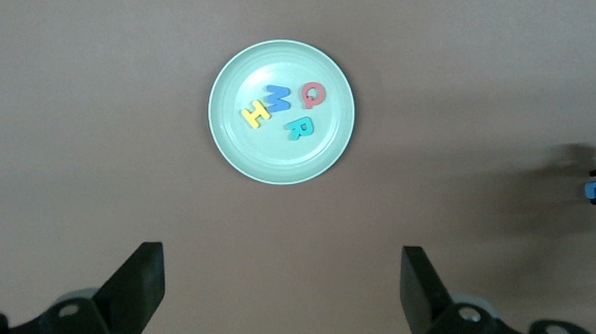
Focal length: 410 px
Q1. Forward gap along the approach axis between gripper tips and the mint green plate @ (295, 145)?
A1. 16.2 inches

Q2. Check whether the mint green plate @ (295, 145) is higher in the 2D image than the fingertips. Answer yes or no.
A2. Yes

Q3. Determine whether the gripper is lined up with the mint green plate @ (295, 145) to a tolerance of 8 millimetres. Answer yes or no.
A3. No

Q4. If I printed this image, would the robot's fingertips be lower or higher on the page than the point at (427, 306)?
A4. Higher

